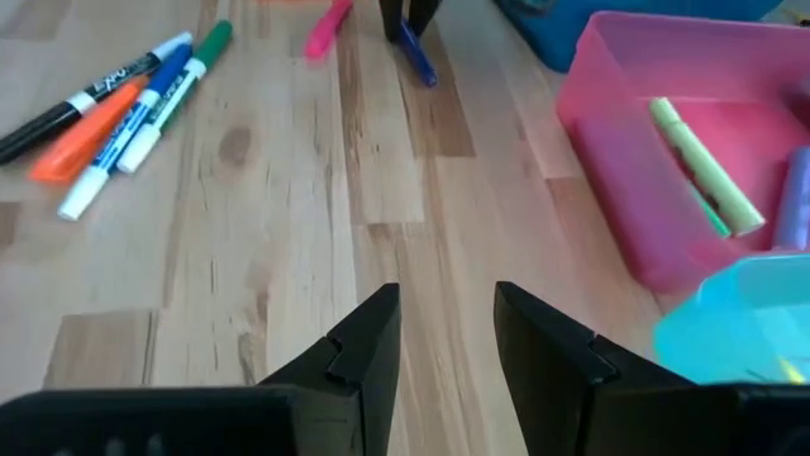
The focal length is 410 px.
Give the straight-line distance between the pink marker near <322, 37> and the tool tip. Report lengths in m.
0.261 meters
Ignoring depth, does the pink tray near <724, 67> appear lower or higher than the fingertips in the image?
higher
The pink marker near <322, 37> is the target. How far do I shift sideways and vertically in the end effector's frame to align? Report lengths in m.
left 0.078 meters, up 0.081 meters
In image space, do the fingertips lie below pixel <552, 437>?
no
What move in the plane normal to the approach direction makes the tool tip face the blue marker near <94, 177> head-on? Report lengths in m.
left 0.177 meters, up 0.006 meters
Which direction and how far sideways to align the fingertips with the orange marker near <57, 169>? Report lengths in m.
left 0.196 meters
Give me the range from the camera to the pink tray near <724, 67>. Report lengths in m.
0.330 meters
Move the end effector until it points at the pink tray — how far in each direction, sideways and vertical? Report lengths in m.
right 0.242 meters, up 0.061 meters
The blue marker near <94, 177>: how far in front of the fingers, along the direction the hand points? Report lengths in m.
0.111 meters
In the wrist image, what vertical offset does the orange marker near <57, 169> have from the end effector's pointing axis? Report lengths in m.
up 0.010 meters
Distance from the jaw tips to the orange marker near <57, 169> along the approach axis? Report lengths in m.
0.112 meters
